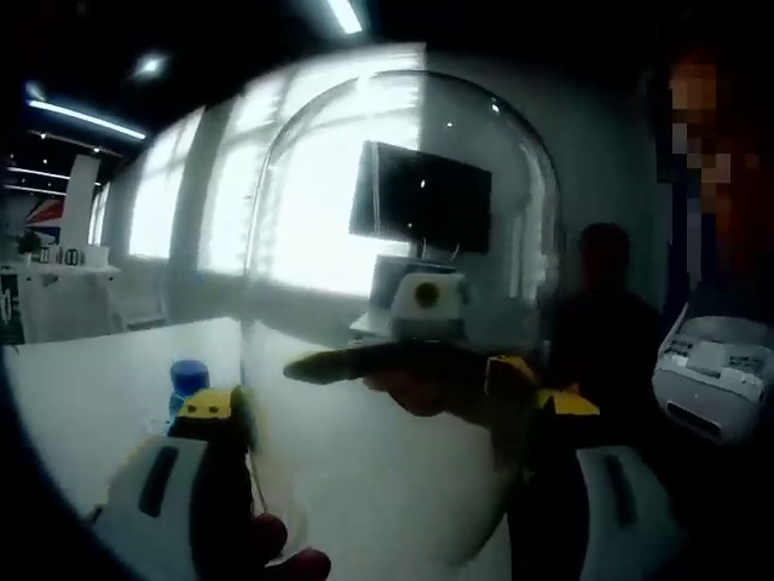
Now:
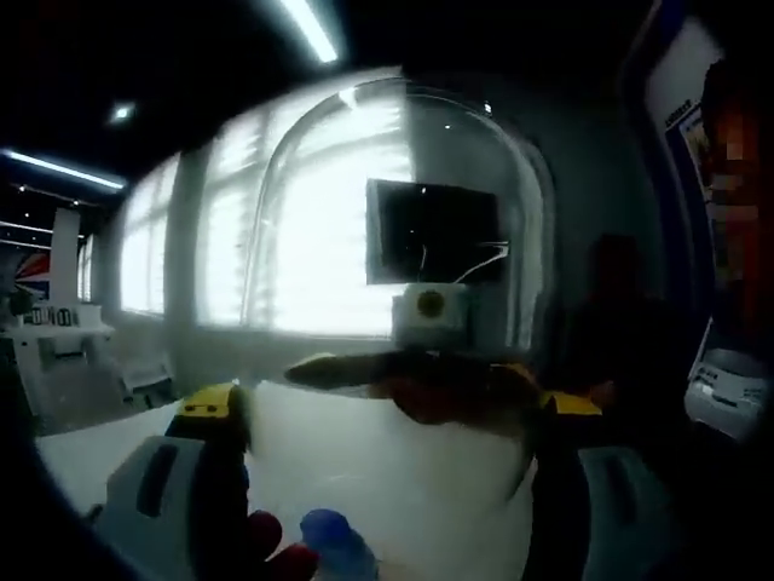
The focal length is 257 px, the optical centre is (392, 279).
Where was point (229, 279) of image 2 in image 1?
[234, 228]
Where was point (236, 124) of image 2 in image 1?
[260, 83]
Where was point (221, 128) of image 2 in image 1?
[245, 86]
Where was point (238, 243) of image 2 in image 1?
[248, 195]
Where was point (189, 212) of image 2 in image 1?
[204, 164]
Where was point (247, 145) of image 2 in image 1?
[268, 105]
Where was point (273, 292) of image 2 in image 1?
[274, 241]
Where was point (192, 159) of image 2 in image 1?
[214, 113]
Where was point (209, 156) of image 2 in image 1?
[230, 112]
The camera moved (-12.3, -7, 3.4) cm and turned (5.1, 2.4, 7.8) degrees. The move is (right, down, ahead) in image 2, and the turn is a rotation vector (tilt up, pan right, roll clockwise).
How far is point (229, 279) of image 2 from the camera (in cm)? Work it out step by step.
Same point in image 1: (234, 228)
Lens distortion: too large to triangulate
Estimated depth: about 162.7 cm
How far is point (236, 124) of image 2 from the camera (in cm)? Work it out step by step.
Same point in image 1: (260, 83)
Lens distortion: too large to triangulate
Estimated depth: about 181.4 cm
